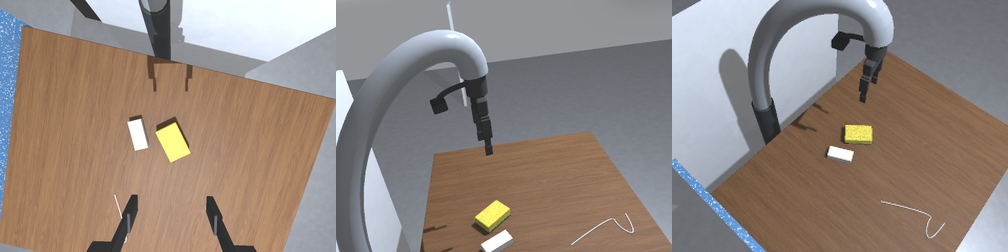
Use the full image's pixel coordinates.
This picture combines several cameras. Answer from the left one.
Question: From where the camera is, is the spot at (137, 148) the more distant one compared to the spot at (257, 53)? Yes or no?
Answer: No.

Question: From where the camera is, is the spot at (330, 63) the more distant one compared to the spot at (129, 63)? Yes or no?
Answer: Yes.

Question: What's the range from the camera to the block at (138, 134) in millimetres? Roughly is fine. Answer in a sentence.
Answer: The block at (138, 134) sits 432 mm from the camera.

